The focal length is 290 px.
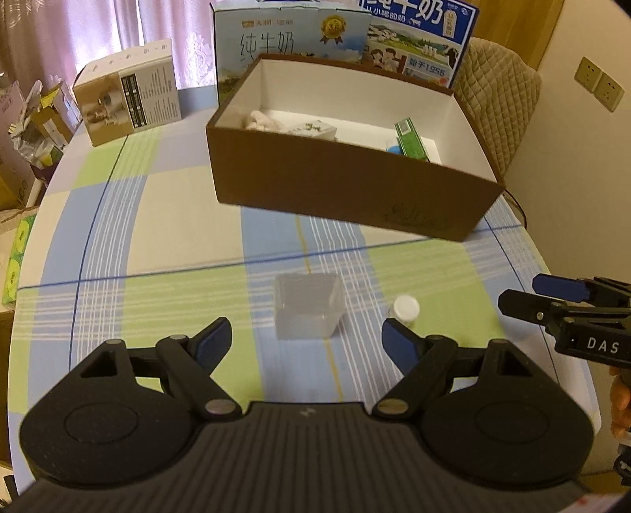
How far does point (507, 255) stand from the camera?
0.379 meters

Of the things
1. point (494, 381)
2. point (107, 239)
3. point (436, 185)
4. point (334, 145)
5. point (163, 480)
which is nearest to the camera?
point (163, 480)

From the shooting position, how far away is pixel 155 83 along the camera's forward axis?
389 millimetres

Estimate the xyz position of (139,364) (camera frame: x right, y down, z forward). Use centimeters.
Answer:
(-5.8, 3.9, 8.4)

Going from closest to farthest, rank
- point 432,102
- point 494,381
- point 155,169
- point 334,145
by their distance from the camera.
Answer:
1. point 494,381
2. point 334,145
3. point 155,169
4. point 432,102

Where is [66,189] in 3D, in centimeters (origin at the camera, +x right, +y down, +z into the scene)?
(-40.4, -10.3, 36.3)

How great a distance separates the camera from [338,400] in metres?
0.258

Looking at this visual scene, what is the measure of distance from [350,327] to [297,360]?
0.217 feet

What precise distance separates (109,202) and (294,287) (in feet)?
1.068

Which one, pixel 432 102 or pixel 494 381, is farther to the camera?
pixel 432 102

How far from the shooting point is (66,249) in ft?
1.013

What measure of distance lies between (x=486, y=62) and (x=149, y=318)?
90.5cm

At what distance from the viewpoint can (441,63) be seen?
0.467 metres

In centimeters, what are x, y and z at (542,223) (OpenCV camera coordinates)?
(81.5, -9.8, 78.2)

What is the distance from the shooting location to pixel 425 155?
14.56 inches

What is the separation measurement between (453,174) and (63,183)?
587 millimetres

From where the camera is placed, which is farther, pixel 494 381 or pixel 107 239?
pixel 107 239

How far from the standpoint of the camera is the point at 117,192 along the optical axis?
14.57 inches

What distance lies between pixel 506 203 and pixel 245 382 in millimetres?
511

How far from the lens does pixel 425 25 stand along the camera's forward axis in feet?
1.360

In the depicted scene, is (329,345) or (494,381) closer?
(494,381)

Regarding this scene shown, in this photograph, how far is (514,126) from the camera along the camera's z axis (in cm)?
73.3

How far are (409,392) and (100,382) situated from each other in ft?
0.267
